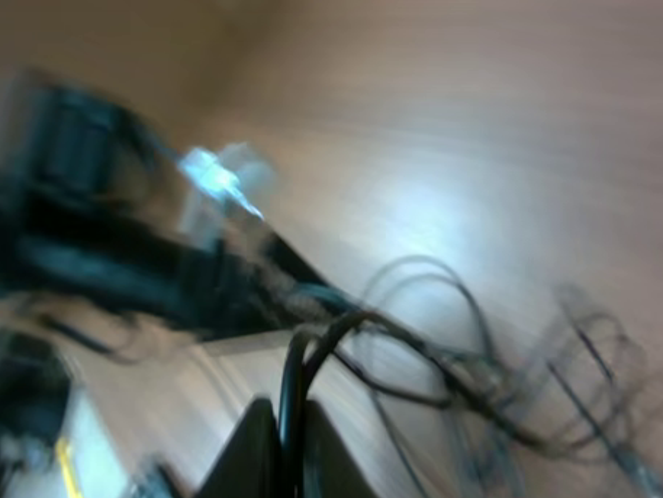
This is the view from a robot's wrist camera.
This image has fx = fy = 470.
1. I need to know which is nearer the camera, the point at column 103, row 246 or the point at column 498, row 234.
point at column 103, row 246
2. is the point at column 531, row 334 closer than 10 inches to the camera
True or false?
false
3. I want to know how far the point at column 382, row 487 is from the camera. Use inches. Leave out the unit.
16.6
